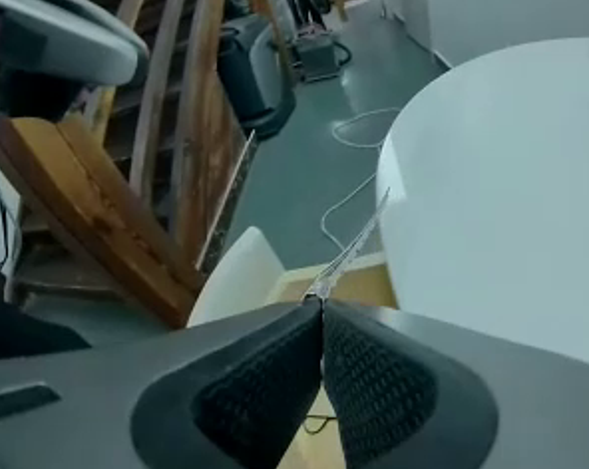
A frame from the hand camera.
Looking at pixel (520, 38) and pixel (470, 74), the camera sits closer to pixel (470, 74).
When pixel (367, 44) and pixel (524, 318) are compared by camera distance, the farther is pixel (367, 44).
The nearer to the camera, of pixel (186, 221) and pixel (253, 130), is pixel (186, 221).
